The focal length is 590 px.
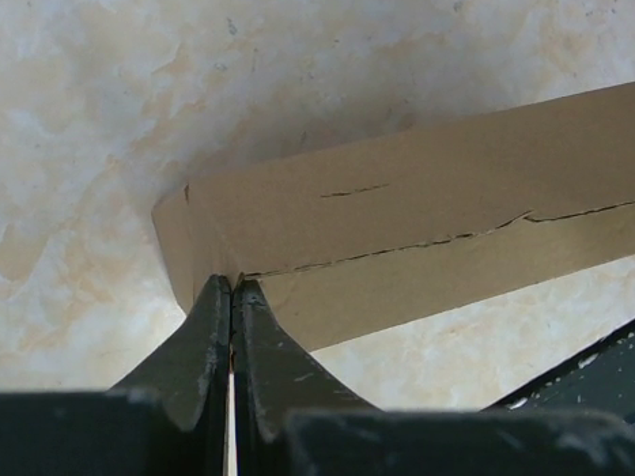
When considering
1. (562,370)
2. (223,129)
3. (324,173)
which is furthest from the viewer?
(562,370)

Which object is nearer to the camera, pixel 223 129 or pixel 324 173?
pixel 324 173

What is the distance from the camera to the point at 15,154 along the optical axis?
0.32 m

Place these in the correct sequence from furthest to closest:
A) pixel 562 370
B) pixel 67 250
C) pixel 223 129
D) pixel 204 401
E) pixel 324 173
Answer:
1. pixel 562 370
2. pixel 223 129
3. pixel 67 250
4. pixel 324 173
5. pixel 204 401

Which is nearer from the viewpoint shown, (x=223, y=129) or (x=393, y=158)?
(x=393, y=158)

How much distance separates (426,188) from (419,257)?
0.03 m

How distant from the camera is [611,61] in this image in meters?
0.45

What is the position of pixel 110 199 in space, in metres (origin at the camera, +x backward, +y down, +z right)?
(-0.337, -0.023, -0.123)

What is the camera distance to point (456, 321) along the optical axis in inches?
16.75

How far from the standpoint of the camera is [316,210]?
6.68 inches

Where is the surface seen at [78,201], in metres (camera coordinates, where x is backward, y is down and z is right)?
(-0.331, -0.021, -0.141)

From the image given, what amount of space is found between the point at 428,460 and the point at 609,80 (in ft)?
1.56

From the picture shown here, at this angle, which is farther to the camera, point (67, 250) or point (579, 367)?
point (579, 367)

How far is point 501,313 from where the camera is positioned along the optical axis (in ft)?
1.43

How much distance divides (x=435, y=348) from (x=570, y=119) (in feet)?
0.77

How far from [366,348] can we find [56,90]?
0.26 m

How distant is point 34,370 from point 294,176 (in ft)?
0.80

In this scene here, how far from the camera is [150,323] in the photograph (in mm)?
353

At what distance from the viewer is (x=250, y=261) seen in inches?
5.88

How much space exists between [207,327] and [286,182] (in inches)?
3.13

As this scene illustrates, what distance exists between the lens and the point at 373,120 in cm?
38.8

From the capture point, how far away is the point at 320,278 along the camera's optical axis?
0.514 feet

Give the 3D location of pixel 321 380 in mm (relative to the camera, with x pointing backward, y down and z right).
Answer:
(-84, 20, 0)
